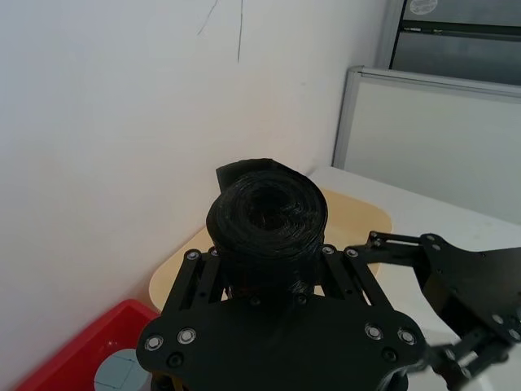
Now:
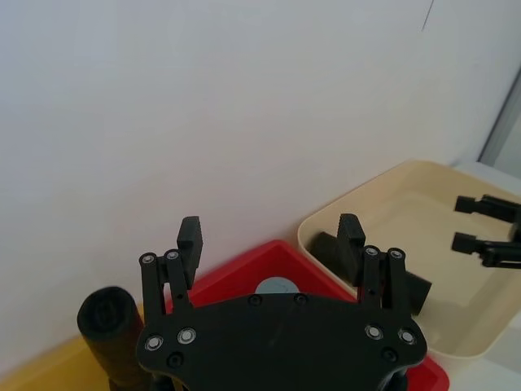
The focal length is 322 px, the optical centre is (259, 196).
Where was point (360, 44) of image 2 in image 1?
[169, 83]
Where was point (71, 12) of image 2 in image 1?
out of view
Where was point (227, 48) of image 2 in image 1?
out of view
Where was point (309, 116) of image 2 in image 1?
[127, 165]
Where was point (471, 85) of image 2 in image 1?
[306, 101]
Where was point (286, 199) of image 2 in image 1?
[126, 255]
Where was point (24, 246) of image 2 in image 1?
out of view
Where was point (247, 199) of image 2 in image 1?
[67, 272]
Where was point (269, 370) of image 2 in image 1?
on the gripper
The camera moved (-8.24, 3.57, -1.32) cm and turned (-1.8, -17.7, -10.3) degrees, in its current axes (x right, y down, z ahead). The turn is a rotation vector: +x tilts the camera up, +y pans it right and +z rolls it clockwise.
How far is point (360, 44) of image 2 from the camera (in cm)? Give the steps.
Same point in image 1: (169, 83)
Lens distortion: small
Without the rotation = (169, 83) rotated by (1.8, 17.7, 10.3) degrees = (292, 70)
Parallax in x = 292 − 360 = -68 px
Pixels from centre = 292 − 259 = 33 px
Depth = (focal length × move right − pixels from centre × move ahead) / parallax = (322 × (-8.24) − 33 × (-1.32)) / (-68) = (-2653.28 − (-43.56)) / (-68) = -2609.72 / (-68) = 38.4 cm
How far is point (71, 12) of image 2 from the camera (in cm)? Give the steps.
Same point in image 1: out of view, so can't triangulate
Depth ≈ 19.2 cm
